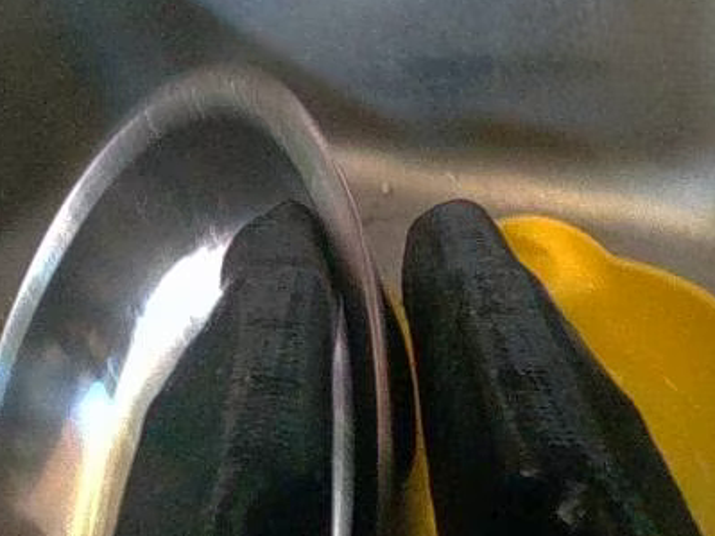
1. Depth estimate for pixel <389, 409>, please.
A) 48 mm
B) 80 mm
B) 80 mm
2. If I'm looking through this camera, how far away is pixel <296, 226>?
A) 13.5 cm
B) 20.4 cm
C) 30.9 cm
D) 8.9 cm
D) 8.9 cm
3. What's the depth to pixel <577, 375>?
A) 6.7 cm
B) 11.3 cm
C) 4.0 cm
A) 6.7 cm
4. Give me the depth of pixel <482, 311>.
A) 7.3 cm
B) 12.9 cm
A) 7.3 cm
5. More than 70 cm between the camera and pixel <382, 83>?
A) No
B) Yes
A) No
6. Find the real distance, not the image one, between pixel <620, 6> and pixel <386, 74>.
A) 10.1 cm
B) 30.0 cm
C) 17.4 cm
A) 10.1 cm
